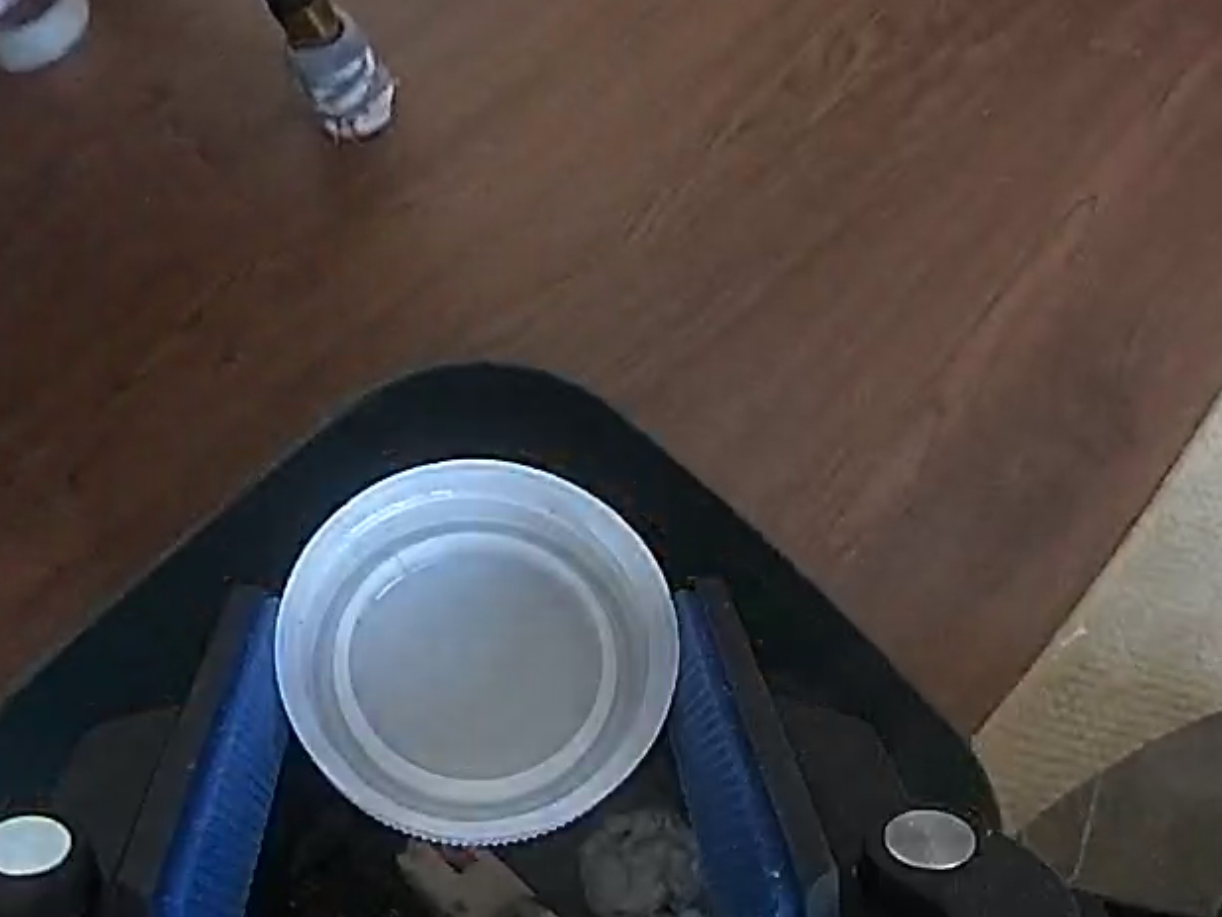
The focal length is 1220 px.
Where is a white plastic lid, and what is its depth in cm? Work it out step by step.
Pixel: (472, 618)
Endpoints: (337, 788), (614, 511)
Span in pixels = sqrt((614 - 337)**2 + (788 - 511)**2) = 392 px
Real span ~ 3.9 cm
Depth = focal length * real span / span in pixels = 1220 * 3.9 / 392 = 12.1 cm
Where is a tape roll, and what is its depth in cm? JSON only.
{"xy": [32, 10], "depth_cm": 78.7}
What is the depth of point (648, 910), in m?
0.468
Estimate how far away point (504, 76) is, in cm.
74.0
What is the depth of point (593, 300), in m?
0.657
